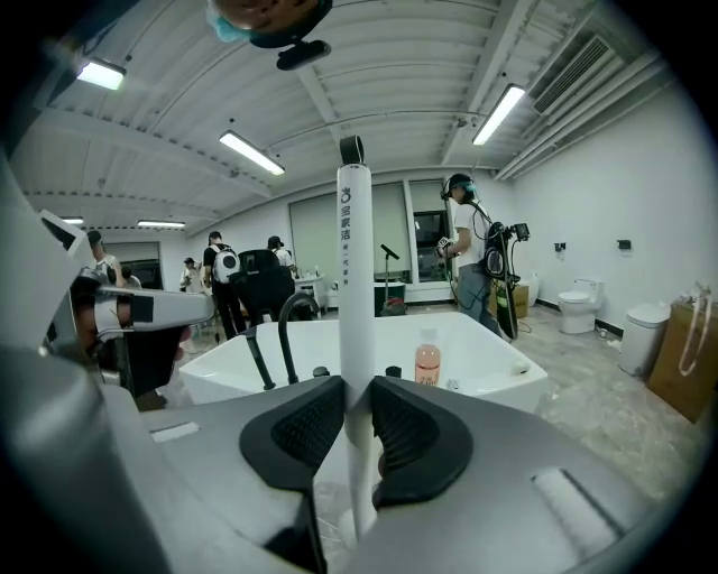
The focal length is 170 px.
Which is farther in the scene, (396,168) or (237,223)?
(237,223)

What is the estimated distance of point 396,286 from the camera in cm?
271.9

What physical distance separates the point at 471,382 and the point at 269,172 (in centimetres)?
370.3

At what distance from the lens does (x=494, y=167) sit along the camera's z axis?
230.8 centimetres

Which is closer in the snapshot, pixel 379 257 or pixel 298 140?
pixel 298 140

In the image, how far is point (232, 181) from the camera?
6.820 ft

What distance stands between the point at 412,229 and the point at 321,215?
1886mm

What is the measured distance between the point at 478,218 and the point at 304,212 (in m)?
3.37

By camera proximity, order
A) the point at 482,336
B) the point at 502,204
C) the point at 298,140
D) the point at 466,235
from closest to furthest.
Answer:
the point at 482,336, the point at 466,235, the point at 298,140, the point at 502,204

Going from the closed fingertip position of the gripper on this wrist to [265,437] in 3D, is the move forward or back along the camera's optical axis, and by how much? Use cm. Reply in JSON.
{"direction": "back", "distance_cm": 5.1}

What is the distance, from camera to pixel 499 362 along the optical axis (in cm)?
45.4

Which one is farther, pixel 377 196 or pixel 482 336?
pixel 377 196

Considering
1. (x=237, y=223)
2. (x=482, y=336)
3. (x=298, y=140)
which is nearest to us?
(x=482, y=336)

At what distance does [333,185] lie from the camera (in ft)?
10.29

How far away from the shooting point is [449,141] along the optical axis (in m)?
1.92

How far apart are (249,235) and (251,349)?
4.18 metres

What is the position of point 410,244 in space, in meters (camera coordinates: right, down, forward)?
(0.980, -0.875, 3.142)

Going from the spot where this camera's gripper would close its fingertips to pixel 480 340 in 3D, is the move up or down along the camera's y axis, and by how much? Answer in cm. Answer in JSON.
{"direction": "down", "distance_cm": 16.5}

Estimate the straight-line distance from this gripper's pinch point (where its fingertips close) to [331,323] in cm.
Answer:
103.0

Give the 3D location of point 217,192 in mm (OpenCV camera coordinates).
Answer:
(-2873, -1983, 2543)

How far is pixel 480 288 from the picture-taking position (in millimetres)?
1055

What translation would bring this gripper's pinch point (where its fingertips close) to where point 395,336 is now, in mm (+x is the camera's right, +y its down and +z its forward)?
(200, 197, 769)

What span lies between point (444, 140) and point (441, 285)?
2.54 meters

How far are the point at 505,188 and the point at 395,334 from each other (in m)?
3.87

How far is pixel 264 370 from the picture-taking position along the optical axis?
1.547 feet

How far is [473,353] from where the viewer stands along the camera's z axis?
0.57 m

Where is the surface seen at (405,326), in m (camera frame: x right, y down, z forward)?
(0.269, 0.213, 0.954)
